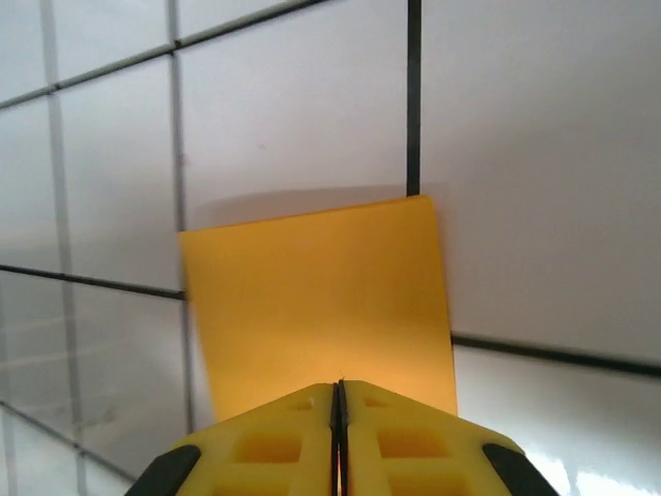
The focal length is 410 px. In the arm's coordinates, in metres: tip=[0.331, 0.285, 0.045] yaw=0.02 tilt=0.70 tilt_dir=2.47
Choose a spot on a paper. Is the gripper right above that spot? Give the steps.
Paper: at (320, 300)
Where the gripper would land: (397, 364)
Gap right in the picture ≈ -0.026 m
Gap up in the picture ≈ 0.018 m
Picture right, in the arm's axes = (cos(yaw), sin(yaw)) = (cos(0.02), sin(0.02)) = (1.000, 0.020)
Picture up, in the arm's axes = (-sin(yaw), cos(yaw)) = (-0.020, 1.000)
Move = gap right · picture right + gap up · picture up = -0.026 · (1.000, 0.020) + 0.018 · (-0.020, 1.000) = (-0.026, 0.017) m
Goal = tip + move = (0.331, 0.285) + (-0.026, 0.017) = (0.305, 0.302) m
Distance to move = √((-0.026)² + 0.017²) = 0.031 m
Lined up (within 0.02 m)? 0.031 ≥ 0.02, so no
